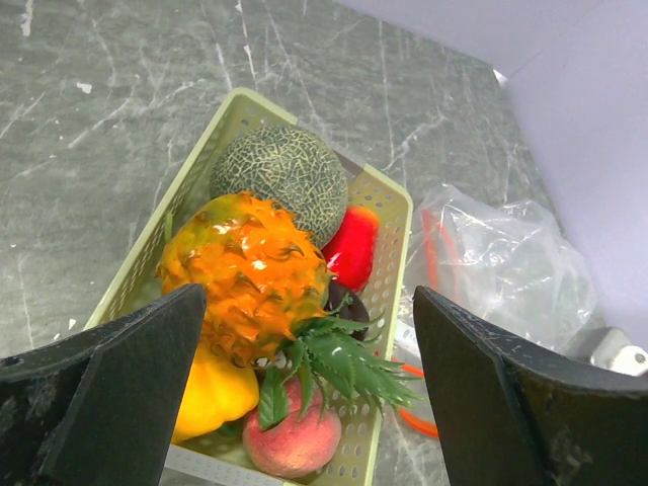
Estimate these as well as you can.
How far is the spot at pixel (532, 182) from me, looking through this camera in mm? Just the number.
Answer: 755
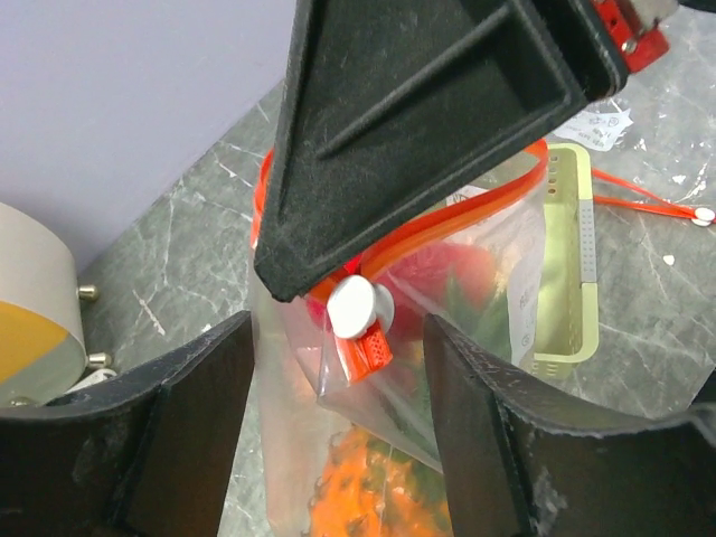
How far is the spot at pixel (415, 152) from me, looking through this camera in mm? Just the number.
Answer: 99
